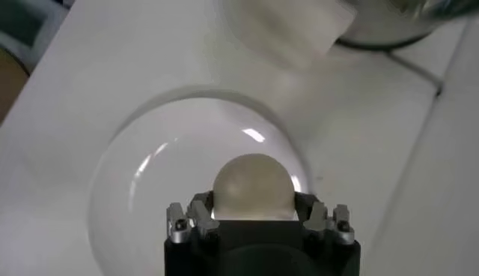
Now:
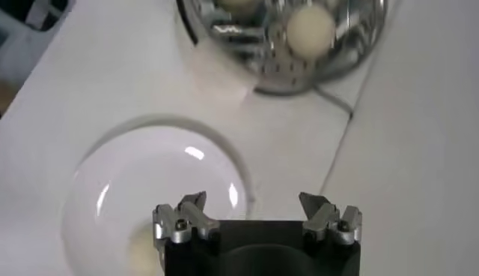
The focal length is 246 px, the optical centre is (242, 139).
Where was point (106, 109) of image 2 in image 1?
[141, 78]
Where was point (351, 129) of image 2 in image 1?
[438, 109]
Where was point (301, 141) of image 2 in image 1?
[374, 124]
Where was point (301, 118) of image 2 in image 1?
[374, 96]
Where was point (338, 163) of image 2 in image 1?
[420, 154]
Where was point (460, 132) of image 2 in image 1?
out of view
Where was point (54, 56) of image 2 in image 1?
[82, 14]
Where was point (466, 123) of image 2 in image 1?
out of view
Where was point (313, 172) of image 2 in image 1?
[387, 163]
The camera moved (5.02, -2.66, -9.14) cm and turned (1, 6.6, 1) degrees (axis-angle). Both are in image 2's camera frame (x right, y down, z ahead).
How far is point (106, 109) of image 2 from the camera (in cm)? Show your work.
In image 1: (141, 78)
Lens distortion: small
With the camera's turn undone = (141, 78) rotated by (-1, -6.6, -1) degrees = (106, 81)
Disparity in y = 81 - 109 = -28 px
Pixels from centre = 81 - 139 = -58 px
Depth = (focal length * move down - pixels from centre * move ahead) / disparity = (246 * (-2.66) - (-58) * (-9.14)) / (-28) = (-654.36 - 530.12) / (-28) = -1184.48 / (-28) = 42.3 cm
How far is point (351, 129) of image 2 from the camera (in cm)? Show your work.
In image 1: (438, 109)
Lens distortion: small
With the camera's turn undone = (438, 109) rotated by (-1, -6.6, -1) degrees = (395, 113)
Disparity in x = 395 - 351 = 44 px
Pixels from centre = 395 - 242 = 153 px
Depth = (focal length * move right - pixels from centre * move ahead) / disparity = (246 * 5.02 - 153 * (-9.14)) / 44 = (1234.92 - (-1398.42)) / 44 = 2633.34 / 44 = 59.8 cm
